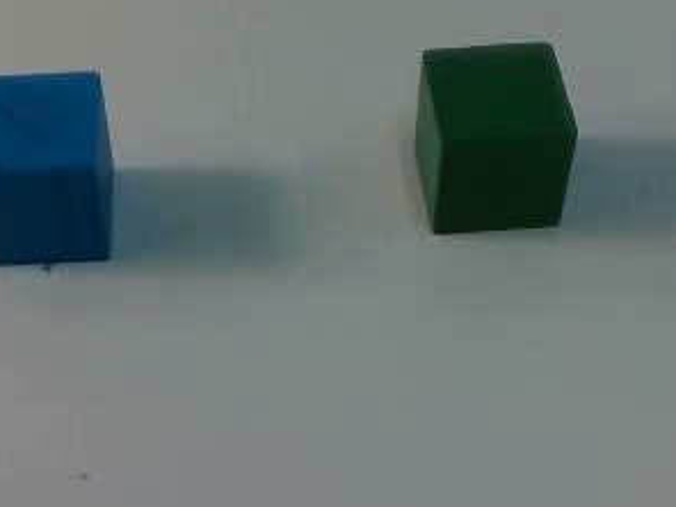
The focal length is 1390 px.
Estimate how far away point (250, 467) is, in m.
0.457
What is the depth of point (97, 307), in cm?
50.3
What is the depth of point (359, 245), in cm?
52.0
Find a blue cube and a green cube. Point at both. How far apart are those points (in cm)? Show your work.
Blue cube: pixel (35, 170), depth ≈ 48.0 cm
Green cube: pixel (496, 138), depth ≈ 48.8 cm
Difference in the image plane ≈ 16.1 cm
Depth difference = 48.8 − 48.0 = 0.8 cm
Straight-line distance = √(difference in the image plane² + depth difference²) = √(16.1² + 0.8²) = 16.1 cm
